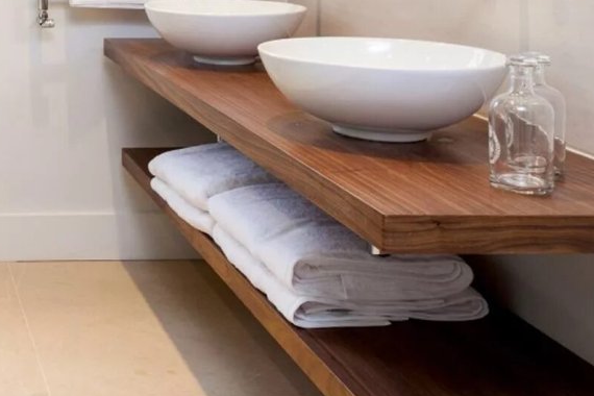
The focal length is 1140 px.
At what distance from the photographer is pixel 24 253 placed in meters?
3.70

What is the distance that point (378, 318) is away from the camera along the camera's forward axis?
2025mm

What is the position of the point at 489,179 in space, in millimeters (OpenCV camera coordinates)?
(281, -27, 1665)

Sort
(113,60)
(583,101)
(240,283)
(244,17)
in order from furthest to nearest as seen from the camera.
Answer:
(113,60), (244,17), (240,283), (583,101)

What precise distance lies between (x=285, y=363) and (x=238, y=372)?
0.42 feet

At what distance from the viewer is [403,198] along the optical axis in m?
1.54

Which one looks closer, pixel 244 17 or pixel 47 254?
pixel 244 17

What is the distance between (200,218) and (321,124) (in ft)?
1.90

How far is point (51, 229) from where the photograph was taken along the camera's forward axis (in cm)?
371

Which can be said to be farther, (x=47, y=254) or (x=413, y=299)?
(x=47, y=254)

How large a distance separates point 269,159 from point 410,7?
2.34ft

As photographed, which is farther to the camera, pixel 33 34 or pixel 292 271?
pixel 33 34

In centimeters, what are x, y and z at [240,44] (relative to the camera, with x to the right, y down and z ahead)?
(-14, -39, 289)

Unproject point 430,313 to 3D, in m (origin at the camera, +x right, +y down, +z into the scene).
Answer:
(0.24, 0.21, 2.08)

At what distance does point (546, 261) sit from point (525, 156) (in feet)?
1.34

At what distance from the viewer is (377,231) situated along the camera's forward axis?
1455mm

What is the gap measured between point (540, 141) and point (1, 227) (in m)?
2.43

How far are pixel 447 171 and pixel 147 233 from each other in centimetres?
217

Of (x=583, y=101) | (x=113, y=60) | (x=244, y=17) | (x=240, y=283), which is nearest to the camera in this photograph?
(x=583, y=101)

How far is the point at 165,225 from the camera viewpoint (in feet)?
12.4

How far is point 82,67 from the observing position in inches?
143

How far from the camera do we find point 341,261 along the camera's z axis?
2025 millimetres

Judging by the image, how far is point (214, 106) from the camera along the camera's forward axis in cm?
232
